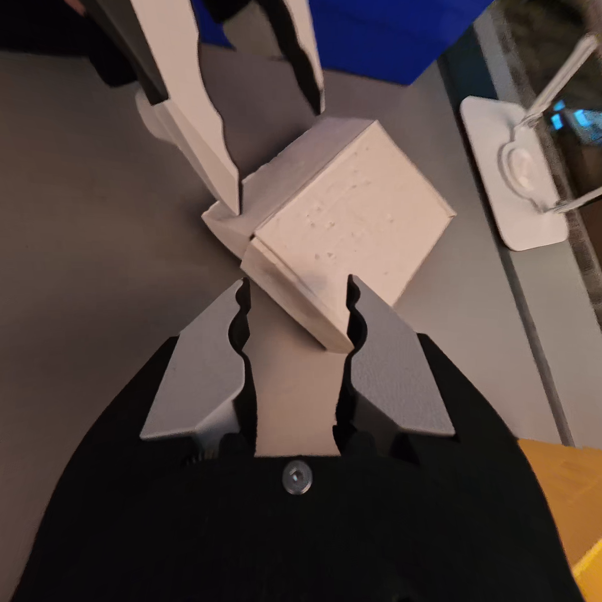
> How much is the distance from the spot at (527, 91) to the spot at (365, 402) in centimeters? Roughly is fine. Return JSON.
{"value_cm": 315}
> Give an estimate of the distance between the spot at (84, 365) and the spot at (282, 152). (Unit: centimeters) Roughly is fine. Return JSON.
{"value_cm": 20}
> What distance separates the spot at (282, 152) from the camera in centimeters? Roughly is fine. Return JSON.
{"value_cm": 20}
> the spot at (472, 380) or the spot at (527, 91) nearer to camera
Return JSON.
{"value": "spot at (472, 380)"}
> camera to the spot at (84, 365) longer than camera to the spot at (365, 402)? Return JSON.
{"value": true}
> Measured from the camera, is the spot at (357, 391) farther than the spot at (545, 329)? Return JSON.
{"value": false}
